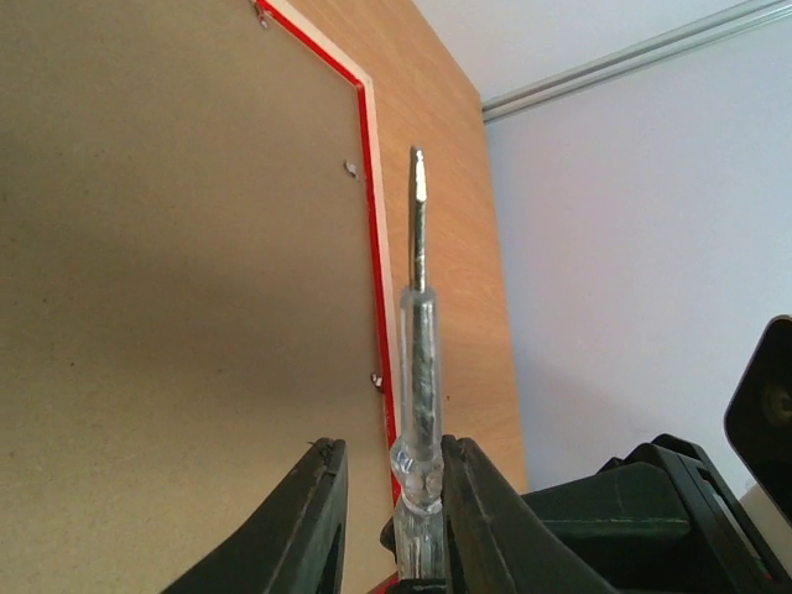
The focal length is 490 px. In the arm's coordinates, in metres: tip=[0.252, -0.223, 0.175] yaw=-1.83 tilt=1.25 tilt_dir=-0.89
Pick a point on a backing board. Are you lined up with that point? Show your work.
Backing board: pixel (162, 248)
Going straight down, the gripper lands at: (3, 477)
Gap right in the image ≈ 0.036 m
Gap up in the image ≈ 0.108 m
Image right, in the arm's axes = (cos(yaw), sin(yaw)) = (cos(-1.83), sin(-1.83)) = (-0.256, -0.967)
Image up, in the arm's axes = (-sin(yaw), cos(yaw)) = (0.967, -0.256)
Move = gap right · image right + gap up · image up = 0.036 · (-0.256, -0.967) + 0.108 · (0.967, -0.256) = (0.095, -0.062) m
Goal = tip + move = (0.252, -0.223) + (0.095, -0.062) = (0.347, -0.285) m
Distance to move = √(0.095² + (-0.062)²) = 0.113 m
Lined up (within 0.02 m)? 0.113 ≥ 0.02, so no
